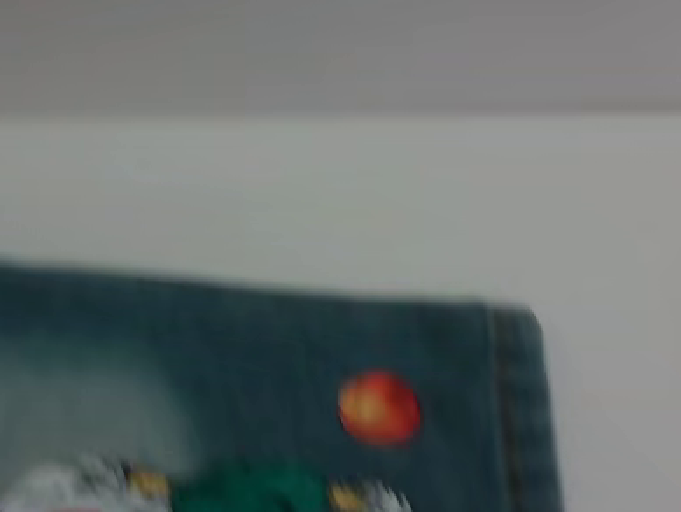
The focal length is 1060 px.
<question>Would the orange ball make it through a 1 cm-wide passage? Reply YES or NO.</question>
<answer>NO</answer>
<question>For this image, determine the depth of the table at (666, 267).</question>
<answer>40.6 cm</answer>
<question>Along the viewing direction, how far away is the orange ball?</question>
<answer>36.2 cm</answer>
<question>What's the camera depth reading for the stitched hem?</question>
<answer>33.5 cm</answer>
